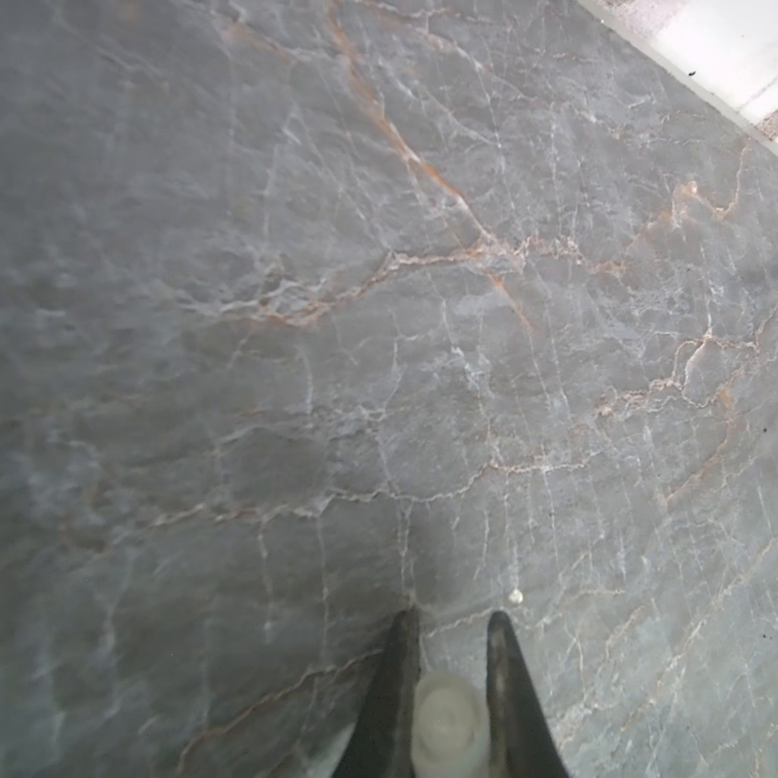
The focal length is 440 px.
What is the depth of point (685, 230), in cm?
19.0
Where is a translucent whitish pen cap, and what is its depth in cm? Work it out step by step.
Pixel: (450, 747)
Edge pixels: (412, 725), (489, 725)
Size in the image = 489 - 412 = 77 px
Physical size: about 1.2 cm
Distance = focal length * physical size / size in the image = 440 * 1.2 / 77 = 6.9 cm
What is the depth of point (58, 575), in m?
0.07
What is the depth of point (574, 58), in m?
0.16
